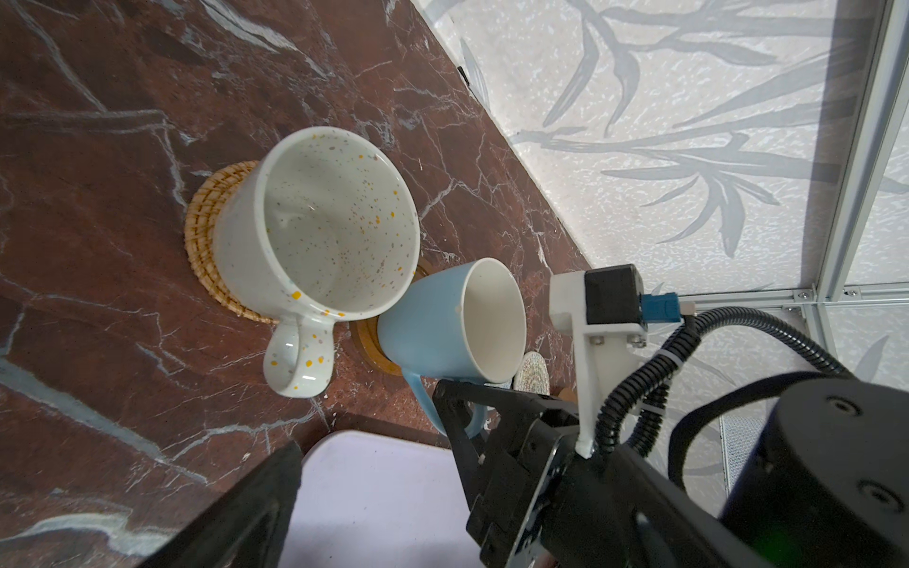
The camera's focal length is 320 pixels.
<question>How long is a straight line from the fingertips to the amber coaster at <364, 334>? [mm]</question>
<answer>It measures 184 millimetres.</answer>
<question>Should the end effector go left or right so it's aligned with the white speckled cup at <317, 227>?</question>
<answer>Left, no doubt.</answer>
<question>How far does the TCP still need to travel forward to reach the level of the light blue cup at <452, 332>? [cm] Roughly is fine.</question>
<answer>Roughly 11 centimetres ahead of the tips.</answer>
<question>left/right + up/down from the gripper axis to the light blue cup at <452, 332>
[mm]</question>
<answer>Aligning the claw with the light blue cup at <452, 332> in the gripper's frame takes 2 millimetres to the right and 29 millimetres down.</answer>
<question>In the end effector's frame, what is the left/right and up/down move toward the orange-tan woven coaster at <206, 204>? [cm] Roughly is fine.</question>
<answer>It's 15 centimetres to the left and 4 centimetres up in the gripper's frame.</answer>
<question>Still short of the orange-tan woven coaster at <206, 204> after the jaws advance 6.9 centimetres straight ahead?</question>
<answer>yes</answer>
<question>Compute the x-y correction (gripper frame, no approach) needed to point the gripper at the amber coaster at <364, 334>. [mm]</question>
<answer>To center the amber coaster at <364, 334> on the tool axis, the gripper moves 70 millimetres to the left and 66 millimetres down.</answer>
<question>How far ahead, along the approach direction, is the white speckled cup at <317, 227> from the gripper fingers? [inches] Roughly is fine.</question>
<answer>Around 7 inches forward.</answer>
